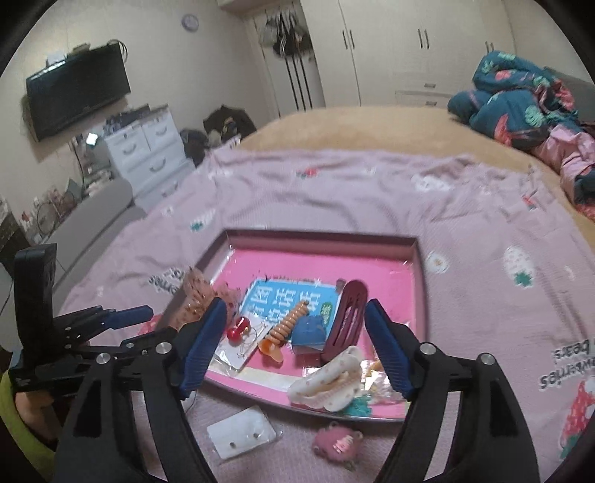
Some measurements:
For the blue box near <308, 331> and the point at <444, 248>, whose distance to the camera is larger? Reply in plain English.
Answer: Looks like the point at <444, 248>.
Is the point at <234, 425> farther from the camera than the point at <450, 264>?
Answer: no
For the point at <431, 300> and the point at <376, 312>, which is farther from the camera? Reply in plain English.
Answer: The point at <431, 300> is more distant.
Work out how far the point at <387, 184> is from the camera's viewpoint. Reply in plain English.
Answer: It's 429 millimetres away.
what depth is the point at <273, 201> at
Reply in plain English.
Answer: Estimated at 457 millimetres.
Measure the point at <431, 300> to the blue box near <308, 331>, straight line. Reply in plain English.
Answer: Best guess: 156 millimetres.
